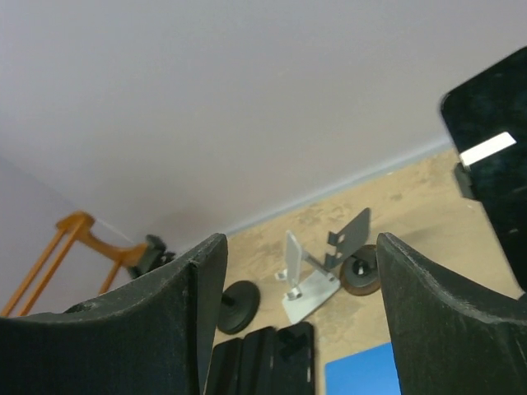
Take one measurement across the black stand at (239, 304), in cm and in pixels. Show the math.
True size ~ 10.5 cm
Endpoints: (235, 333), (243, 280)
Size in pixels = sqrt((243 - 235)**2 + (333 - 280)**2) = 54 px
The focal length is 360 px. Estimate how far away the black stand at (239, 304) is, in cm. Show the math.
Distance from the camera = focal length * true size / size in pixels = 360 * 10.5 / 54 = 70.0 cm
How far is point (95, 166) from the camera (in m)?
0.79
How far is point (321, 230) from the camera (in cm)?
72.2
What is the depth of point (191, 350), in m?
0.10
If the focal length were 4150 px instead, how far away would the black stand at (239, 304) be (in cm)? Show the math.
Distance from the camera = focal length * true size / size in pixels = 4150 * 10.5 / 54 = 806.9 cm
